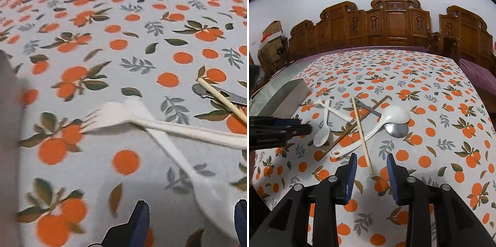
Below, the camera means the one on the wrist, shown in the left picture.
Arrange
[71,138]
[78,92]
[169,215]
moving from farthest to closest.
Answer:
[78,92] → [71,138] → [169,215]

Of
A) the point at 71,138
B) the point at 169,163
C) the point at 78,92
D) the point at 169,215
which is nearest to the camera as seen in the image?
the point at 169,215

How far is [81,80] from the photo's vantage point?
0.232 m

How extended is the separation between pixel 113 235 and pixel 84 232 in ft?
0.222

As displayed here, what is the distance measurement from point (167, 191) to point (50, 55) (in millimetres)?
211

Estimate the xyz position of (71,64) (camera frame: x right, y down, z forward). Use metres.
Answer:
(-0.061, -0.065, 0.250)

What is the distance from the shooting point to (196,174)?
16.3 centimetres

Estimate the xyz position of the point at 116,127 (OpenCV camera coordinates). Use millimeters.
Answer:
(-6, 4, 195)

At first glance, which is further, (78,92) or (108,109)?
(78,92)

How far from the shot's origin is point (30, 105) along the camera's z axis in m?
0.222

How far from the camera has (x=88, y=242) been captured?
0.143 meters

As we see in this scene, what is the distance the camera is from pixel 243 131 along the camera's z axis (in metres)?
0.181

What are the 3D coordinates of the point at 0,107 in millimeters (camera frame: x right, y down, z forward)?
(-103, -15, 170)

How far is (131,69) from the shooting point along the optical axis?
236 millimetres

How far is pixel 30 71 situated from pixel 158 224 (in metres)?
0.217

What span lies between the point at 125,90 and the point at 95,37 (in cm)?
10.6

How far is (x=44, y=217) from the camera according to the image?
15.7cm

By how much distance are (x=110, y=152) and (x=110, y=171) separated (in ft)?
0.054

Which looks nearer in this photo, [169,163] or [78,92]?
[169,163]

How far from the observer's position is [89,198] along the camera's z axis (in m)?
0.162

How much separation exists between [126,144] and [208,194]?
0.245 ft

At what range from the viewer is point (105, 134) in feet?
0.631

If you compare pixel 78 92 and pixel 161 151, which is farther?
pixel 78 92
